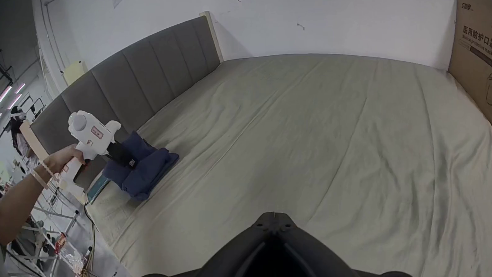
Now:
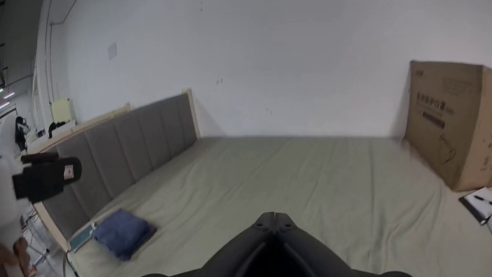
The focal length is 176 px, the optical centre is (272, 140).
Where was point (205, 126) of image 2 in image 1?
[228, 49]
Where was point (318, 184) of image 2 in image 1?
[367, 99]
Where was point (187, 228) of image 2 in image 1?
[215, 150]
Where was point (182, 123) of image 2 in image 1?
[203, 47]
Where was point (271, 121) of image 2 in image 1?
[304, 37]
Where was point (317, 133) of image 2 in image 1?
[356, 52]
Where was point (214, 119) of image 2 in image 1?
[237, 40]
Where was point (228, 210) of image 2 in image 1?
[264, 126]
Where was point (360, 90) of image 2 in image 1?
[403, 10]
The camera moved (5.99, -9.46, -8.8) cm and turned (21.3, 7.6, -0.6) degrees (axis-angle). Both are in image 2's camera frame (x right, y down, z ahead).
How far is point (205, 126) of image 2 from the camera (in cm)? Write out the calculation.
Same point in image 1: (228, 49)
Lens distortion: too large to triangulate
Estimated depth ≈ 129.0 cm
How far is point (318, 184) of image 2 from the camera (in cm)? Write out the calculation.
Same point in image 1: (367, 99)
Lens distortion: too large to triangulate
Estimated depth ≈ 64.3 cm
